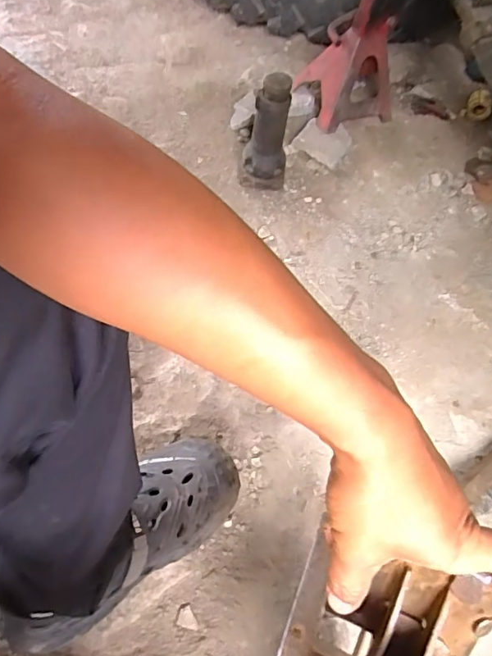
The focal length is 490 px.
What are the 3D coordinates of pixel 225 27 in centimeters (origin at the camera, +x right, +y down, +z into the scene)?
(-5.3, -76.1, 121.0)

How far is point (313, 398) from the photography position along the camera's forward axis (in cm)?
22.5

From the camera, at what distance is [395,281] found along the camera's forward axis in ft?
2.701

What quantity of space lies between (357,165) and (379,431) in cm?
83.2

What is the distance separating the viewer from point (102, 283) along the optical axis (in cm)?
18.9

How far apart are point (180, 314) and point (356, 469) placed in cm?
11.6

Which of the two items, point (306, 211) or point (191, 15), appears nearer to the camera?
point (306, 211)

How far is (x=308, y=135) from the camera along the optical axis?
0.971 metres

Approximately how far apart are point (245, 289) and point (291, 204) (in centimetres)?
74.2

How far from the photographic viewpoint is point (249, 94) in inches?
41.53

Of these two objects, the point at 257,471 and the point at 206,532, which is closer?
the point at 206,532

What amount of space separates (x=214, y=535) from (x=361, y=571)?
0.369 m

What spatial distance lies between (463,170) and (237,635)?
34.99 inches

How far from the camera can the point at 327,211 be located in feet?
2.997

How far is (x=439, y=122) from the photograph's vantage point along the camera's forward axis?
1046mm

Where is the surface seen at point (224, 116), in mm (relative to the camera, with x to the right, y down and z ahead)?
(-46, -444, 1015)

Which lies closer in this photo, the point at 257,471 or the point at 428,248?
the point at 257,471

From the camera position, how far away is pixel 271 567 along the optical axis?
59.3cm

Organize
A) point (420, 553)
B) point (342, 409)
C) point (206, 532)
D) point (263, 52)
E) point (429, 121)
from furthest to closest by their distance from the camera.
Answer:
point (263, 52) > point (429, 121) > point (206, 532) > point (420, 553) > point (342, 409)

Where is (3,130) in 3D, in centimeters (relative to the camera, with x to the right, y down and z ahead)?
(-8.6, -7.0, 17.0)

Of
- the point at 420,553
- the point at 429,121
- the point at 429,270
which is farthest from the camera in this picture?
the point at 429,121

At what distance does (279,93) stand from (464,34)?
275 mm

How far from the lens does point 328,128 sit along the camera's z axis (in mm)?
973
